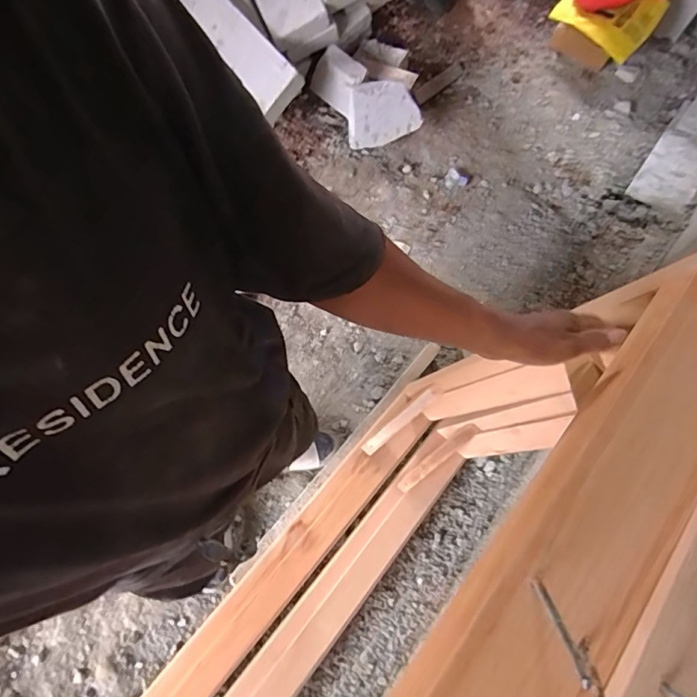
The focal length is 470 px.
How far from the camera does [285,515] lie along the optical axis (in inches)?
45.25

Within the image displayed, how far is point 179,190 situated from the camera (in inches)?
8.81

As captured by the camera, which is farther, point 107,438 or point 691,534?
point 691,534

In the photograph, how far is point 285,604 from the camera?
106.4 cm

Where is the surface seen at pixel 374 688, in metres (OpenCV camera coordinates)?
(0.056, 0.747, 1.034)

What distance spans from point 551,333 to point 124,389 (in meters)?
0.371

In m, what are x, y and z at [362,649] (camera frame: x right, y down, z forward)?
(0.031, 0.694, 1.083)

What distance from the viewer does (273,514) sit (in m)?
1.221

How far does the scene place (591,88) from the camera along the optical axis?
6.369 feet

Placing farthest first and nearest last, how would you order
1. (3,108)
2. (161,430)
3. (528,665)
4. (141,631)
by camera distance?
(141,631) > (528,665) > (161,430) > (3,108)

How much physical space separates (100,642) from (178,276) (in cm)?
119.1

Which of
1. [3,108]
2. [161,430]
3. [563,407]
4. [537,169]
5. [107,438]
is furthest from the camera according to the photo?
[537,169]

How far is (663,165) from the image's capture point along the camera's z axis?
1.761 m

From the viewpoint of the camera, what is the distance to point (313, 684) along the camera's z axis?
1.051 m

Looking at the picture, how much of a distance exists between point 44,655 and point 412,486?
0.928 m

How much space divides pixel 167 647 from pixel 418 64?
212.6cm

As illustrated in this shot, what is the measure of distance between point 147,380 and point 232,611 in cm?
102.8

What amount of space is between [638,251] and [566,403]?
107.5 cm

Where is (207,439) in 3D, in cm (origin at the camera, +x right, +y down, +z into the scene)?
(-10.2, 6.5, 33.5)

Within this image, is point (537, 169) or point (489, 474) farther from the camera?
point (537, 169)

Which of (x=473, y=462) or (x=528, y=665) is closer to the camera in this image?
(x=528, y=665)

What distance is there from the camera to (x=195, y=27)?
22.3 cm

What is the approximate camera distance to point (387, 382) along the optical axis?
1359 mm
